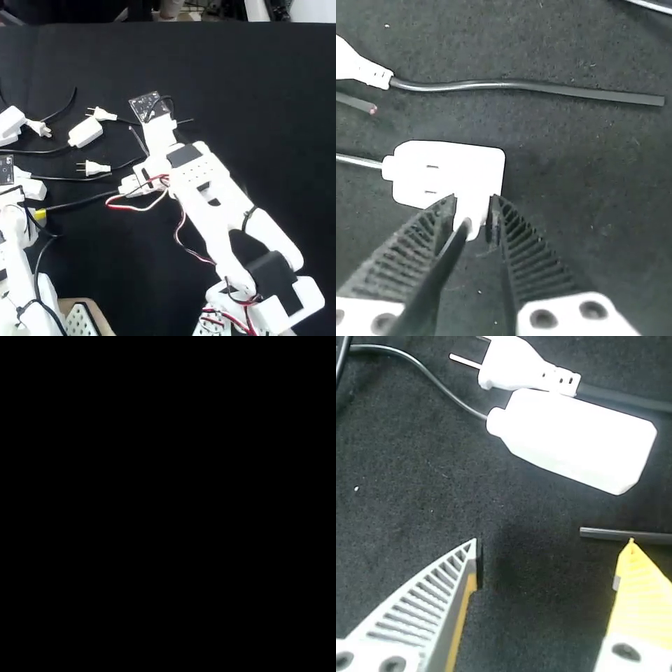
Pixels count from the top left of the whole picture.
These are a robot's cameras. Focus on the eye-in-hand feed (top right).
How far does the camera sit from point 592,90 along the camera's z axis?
0.474 ft

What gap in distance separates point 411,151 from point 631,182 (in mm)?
104

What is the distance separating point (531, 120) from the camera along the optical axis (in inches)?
5.85

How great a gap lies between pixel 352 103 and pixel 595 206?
0.12m

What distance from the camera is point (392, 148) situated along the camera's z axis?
0.15m

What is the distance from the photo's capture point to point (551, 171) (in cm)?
15.3

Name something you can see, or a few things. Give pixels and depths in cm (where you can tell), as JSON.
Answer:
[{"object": "black table", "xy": [601, 182], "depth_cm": 15.4}, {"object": "white socket block", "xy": [446, 172]}]

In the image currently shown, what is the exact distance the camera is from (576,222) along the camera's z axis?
158 millimetres

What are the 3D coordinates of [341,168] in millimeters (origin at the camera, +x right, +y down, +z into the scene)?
(-79, 0, 154)

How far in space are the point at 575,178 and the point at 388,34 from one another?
109 mm

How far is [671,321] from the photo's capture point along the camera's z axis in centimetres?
16.9

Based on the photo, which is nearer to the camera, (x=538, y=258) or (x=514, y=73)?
(x=538, y=258)

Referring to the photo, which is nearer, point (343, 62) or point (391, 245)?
point (391, 245)

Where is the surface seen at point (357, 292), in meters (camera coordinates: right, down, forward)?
(-0.037, 0.032, 0.080)

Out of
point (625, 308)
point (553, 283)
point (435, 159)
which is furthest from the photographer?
point (625, 308)

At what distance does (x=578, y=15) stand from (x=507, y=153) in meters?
0.07

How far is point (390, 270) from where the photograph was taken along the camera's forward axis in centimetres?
8.8

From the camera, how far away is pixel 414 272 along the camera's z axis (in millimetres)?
88
